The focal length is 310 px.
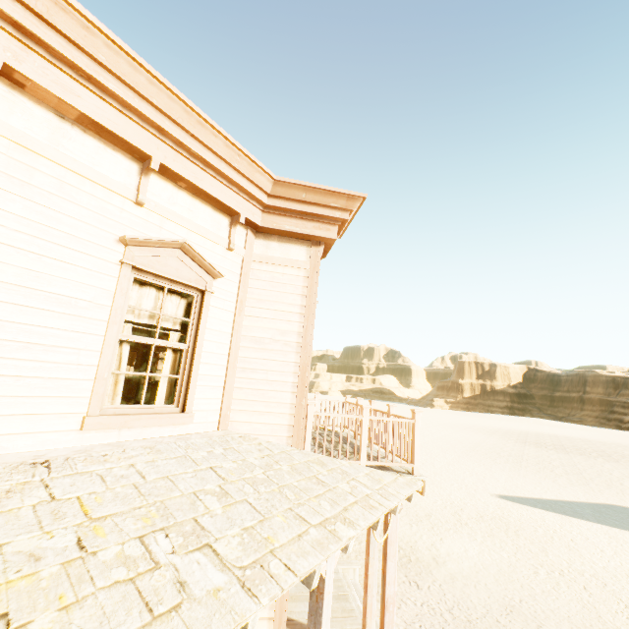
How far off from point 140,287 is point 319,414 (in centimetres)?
321

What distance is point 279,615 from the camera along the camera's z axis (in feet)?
14.3

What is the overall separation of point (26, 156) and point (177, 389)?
115 inches

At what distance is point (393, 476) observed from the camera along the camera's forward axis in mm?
4949

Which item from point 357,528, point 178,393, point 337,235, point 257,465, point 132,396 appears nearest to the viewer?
point 357,528

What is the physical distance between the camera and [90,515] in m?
2.36

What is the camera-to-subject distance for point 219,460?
3746 mm

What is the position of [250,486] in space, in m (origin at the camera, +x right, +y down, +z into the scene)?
(-0.70, 1.86, 3.41)

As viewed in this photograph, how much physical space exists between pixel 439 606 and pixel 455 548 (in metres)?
3.31

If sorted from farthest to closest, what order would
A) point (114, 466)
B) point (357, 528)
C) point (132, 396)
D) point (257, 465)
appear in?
1. point (132, 396)
2. point (257, 465)
3. point (357, 528)
4. point (114, 466)

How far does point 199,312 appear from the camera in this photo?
4453 millimetres

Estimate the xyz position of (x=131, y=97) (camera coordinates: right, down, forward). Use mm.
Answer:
(-1982, -2343, 3400)

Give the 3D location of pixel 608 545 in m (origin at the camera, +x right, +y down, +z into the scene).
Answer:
(10.57, 8.31, 11.30)

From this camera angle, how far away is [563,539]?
11.5m

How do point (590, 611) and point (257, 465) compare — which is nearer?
point (257, 465)

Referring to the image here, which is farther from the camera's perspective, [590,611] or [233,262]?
[590,611]

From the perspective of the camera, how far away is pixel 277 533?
2809 mm

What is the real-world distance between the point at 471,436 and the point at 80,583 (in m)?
43.5

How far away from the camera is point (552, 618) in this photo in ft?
23.6

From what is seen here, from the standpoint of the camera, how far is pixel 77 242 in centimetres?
324

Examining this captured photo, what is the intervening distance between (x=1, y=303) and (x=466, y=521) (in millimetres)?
15307

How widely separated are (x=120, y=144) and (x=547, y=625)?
1199cm
